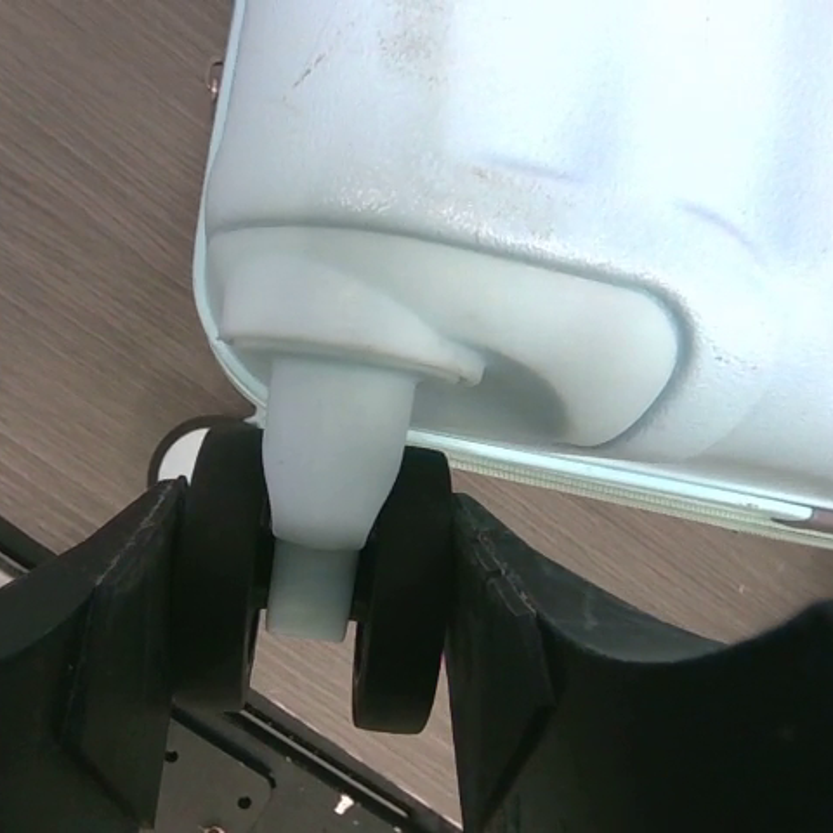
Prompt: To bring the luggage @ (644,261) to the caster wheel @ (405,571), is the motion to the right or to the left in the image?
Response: left

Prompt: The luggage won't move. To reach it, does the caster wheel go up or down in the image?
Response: up

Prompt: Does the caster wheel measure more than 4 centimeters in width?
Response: nope

